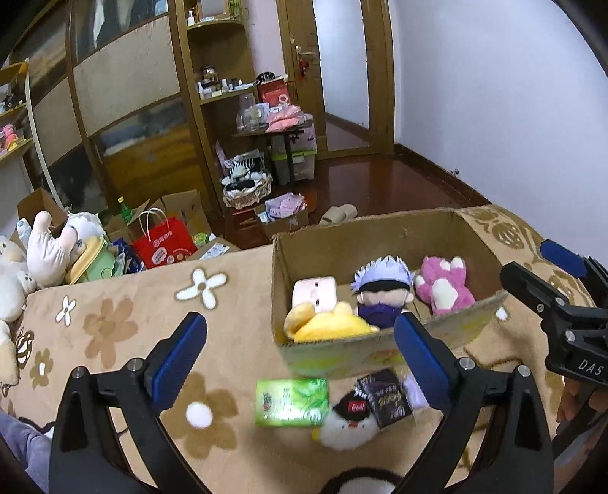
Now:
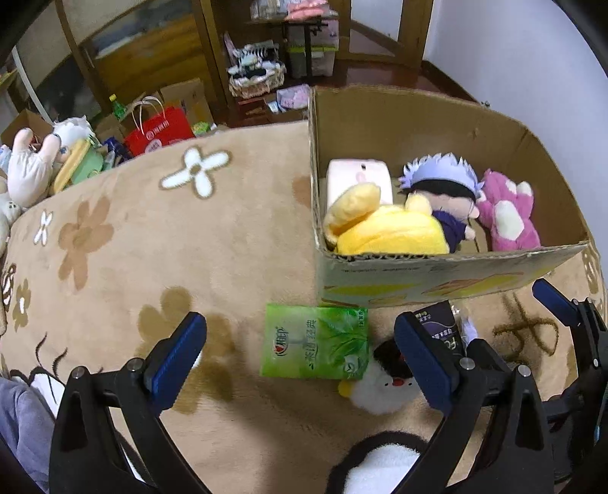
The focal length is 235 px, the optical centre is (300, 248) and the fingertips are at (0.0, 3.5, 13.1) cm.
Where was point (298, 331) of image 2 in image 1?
[278, 395]
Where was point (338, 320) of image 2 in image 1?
[305, 387]
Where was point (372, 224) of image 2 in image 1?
[310, 326]
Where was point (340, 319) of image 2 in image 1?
[306, 386]
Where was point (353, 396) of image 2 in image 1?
[321, 438]
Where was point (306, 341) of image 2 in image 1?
[284, 401]
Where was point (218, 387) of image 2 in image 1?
[225, 439]
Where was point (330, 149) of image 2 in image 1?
[296, 274]
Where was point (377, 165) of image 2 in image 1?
[327, 280]
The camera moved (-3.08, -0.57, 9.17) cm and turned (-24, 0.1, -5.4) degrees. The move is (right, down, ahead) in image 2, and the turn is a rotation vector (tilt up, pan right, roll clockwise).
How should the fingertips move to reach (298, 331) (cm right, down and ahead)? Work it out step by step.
Same point in image 1: (278, 395)
Lens distortion: too large to triangulate
Estimated depth ≈ 15.0 cm
Right of the camera ≈ -0.1 cm
Down from the camera ≈ 5.5 cm
Offset = (right, down, depth) − fingertips = (-0.1, 5.5, 15.0) − (0.0, 3.5, 13.1) = (-0.1, 2.0, 1.9) cm
Between the fingers? no
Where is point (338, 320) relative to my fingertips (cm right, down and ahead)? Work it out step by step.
Same point in image 1: (305, 387)
Lens distortion: too large to triangulate
Estimated depth ≈ 15.4 cm
Right of the camera ≈ 2.6 cm
Down from the camera ≈ 5.0 cm
Offset = (right, down, depth) − fingertips = (2.6, 5.0, 15.4) − (0.0, 3.5, 13.1) = (2.6, 1.5, 2.3) cm
Between the fingers? no
